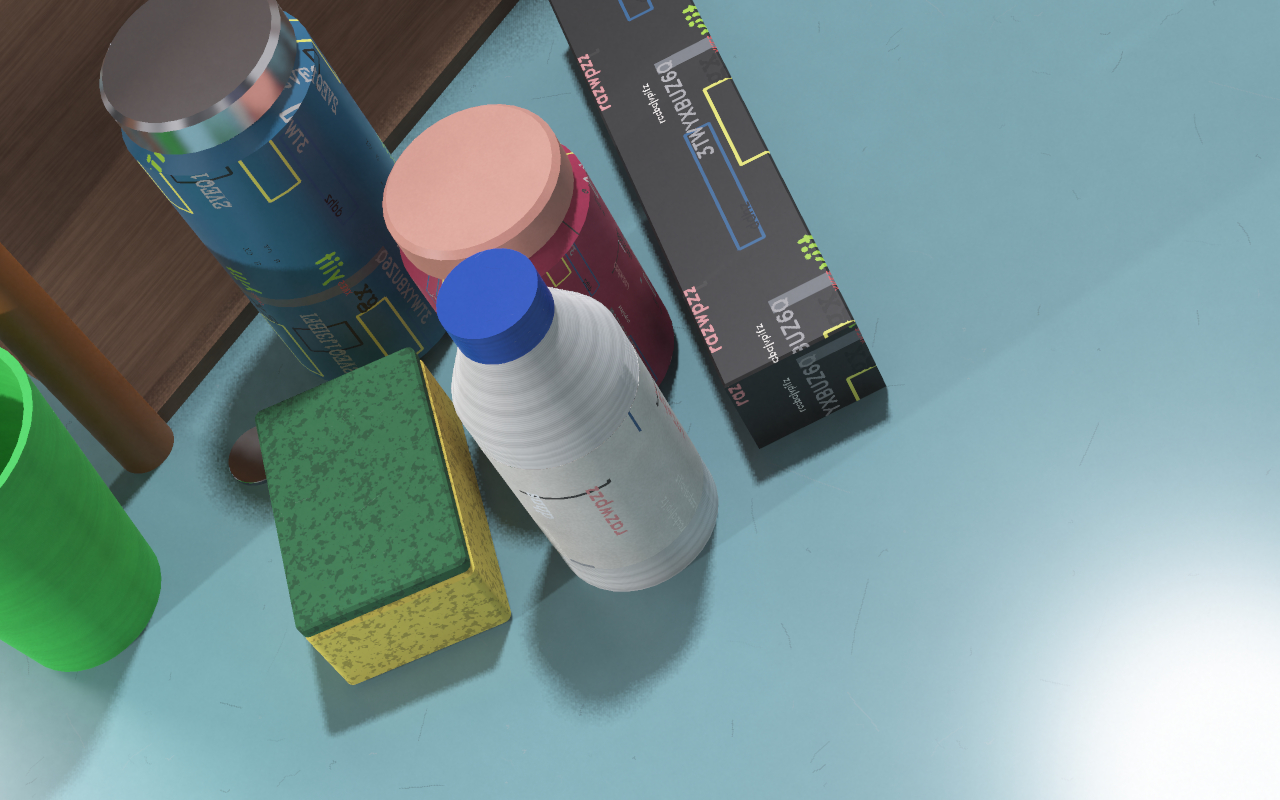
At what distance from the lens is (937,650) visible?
75.0 cm

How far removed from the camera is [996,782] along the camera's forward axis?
2.370 ft

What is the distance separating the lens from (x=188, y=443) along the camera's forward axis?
0.889m

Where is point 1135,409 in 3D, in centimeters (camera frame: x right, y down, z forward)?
(14.7, 0.3, 77.1)

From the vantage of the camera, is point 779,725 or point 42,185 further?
point 42,185

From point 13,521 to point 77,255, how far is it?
19.2 cm

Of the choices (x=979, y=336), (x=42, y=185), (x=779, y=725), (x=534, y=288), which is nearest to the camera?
(x=534, y=288)

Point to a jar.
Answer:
[270, 173]

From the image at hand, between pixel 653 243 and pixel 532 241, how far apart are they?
11.8cm

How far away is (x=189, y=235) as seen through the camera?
36.71 inches

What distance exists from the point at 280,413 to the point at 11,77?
10.19 inches

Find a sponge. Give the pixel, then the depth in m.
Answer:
(380, 518), 0.793 m

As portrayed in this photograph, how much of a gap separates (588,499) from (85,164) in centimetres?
31.4

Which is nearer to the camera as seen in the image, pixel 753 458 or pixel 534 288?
pixel 534 288

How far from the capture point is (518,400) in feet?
2.366

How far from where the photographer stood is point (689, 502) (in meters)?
0.781

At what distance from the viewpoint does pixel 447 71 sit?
0.936 meters

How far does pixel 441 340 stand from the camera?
87.6cm

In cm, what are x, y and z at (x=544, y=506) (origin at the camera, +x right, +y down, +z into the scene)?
(-2.8, 3.1, 75.9)
